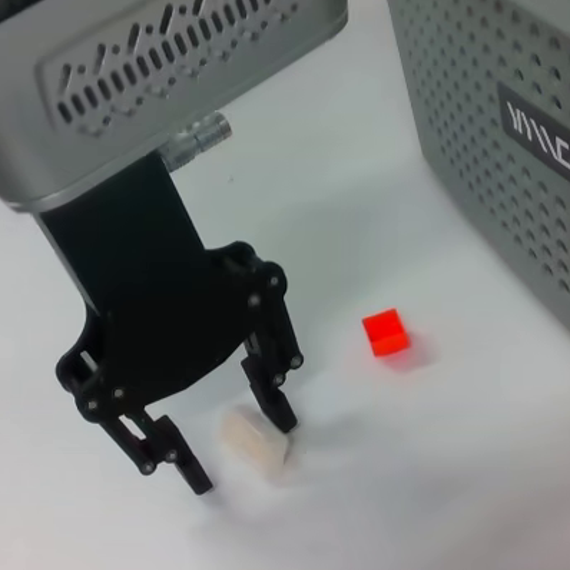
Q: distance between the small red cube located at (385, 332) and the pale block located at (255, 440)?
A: Roughly 0.072 metres
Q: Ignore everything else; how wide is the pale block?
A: Roughly 0.020 metres
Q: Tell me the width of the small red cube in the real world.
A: Roughly 0.016 metres
